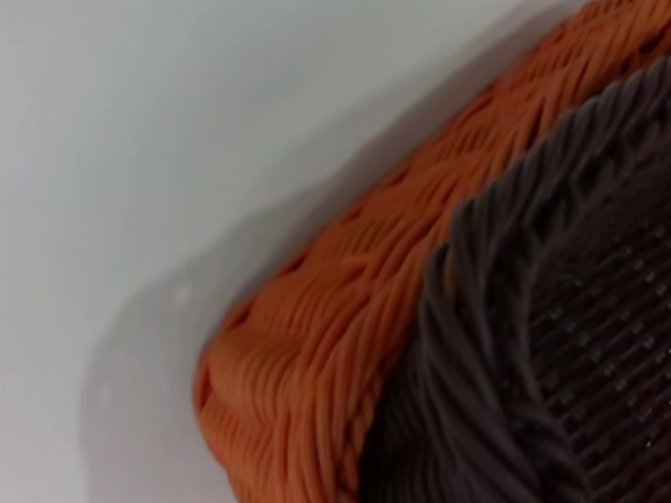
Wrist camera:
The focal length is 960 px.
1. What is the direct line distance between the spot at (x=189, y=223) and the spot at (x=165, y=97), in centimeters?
3.6 cm
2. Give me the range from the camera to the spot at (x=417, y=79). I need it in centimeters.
32.9 cm
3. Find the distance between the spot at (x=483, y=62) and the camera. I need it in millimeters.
351 mm
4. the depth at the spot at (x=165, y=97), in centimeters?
26.2 cm
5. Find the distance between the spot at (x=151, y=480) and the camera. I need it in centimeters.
28.2 cm
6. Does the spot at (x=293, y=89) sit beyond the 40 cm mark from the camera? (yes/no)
no
